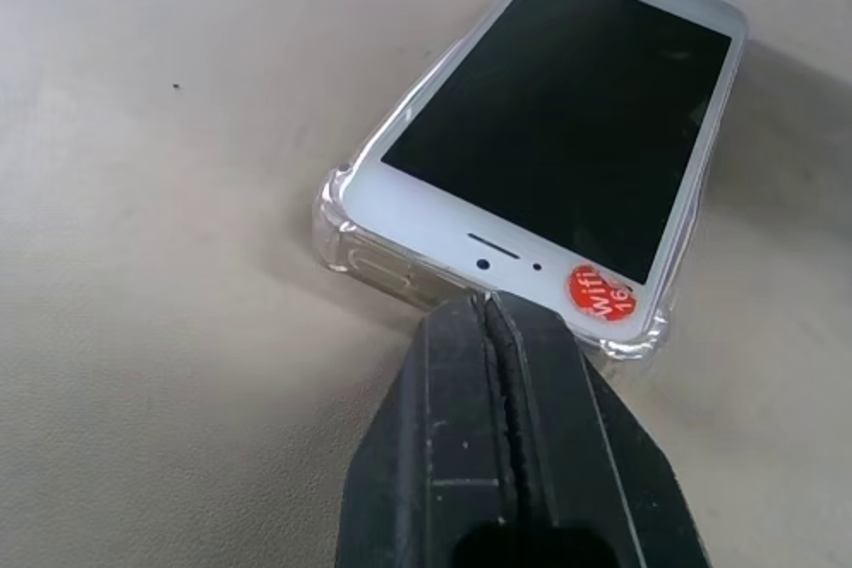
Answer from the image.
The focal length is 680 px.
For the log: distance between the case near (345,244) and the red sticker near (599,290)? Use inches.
1.6 in.
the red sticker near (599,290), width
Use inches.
0.4 in.
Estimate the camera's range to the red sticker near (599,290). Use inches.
4.3 in.
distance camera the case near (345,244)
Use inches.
4.2 in.
